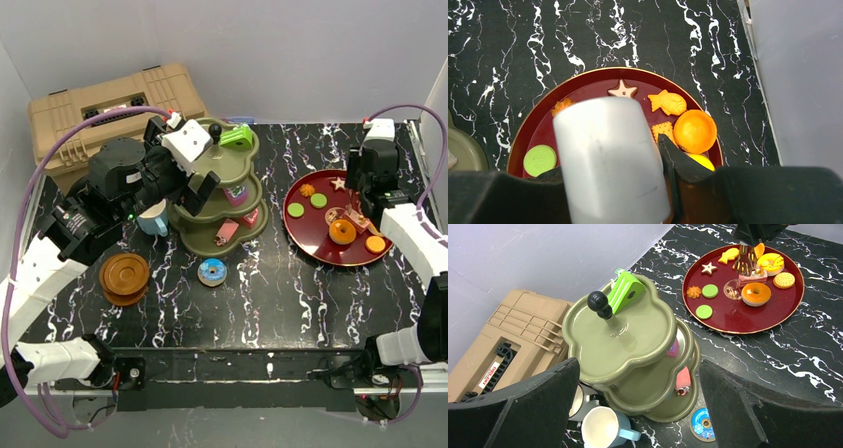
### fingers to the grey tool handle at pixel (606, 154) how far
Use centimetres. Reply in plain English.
Looks like 6.9 cm.

